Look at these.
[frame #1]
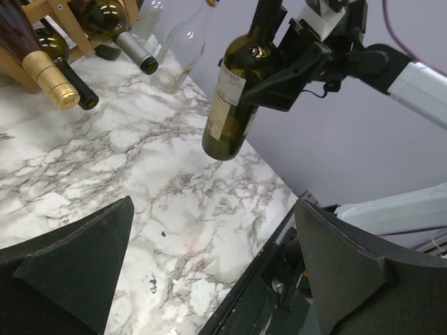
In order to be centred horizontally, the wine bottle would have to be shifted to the right.
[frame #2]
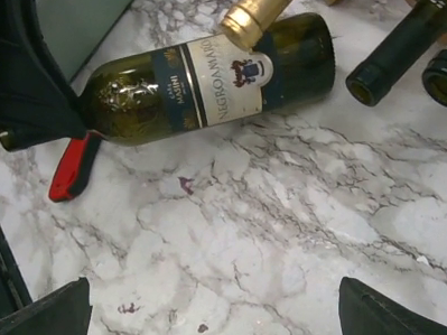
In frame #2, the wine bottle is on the left.
